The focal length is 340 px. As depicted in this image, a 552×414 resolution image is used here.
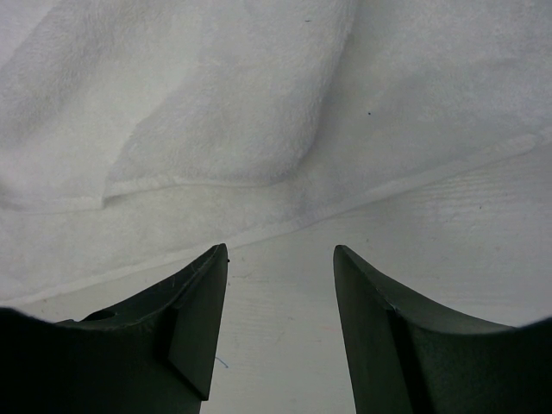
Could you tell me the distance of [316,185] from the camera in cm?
20.9

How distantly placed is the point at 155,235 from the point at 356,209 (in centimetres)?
15.1

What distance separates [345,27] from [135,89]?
137 millimetres

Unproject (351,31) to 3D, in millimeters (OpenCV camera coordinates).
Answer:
(36, -94, 175)

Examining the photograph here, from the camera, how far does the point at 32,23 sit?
0.222 meters

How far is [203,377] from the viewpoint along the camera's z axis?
10.7 cm

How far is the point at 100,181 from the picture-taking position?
0.253 metres

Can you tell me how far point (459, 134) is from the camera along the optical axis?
178 millimetres

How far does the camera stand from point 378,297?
8.7cm

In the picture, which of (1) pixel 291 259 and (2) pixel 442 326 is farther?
(1) pixel 291 259

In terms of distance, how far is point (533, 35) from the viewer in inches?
6.12

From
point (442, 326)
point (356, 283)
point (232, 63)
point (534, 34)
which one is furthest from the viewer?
point (232, 63)

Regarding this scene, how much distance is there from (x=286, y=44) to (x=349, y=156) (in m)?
0.070

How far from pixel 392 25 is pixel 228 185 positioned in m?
0.130

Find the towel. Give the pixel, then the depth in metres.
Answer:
(216, 112), 0.204 metres

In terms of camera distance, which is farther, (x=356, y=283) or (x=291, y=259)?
(x=291, y=259)

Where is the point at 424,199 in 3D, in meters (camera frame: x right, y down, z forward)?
(0.081, -0.007, 0.194)

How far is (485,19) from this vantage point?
15.8 cm
